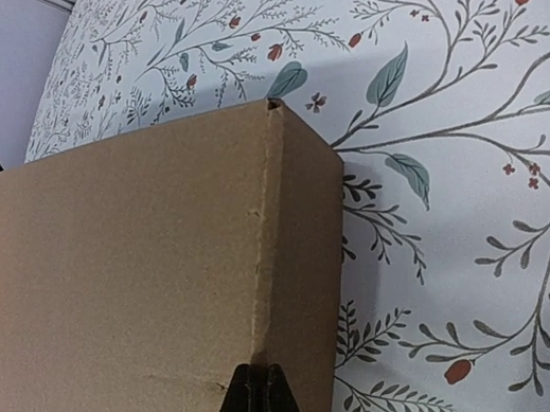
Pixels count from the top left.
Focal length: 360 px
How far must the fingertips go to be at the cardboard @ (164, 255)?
~57 mm.
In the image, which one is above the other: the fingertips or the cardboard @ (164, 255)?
The cardboard @ (164, 255).
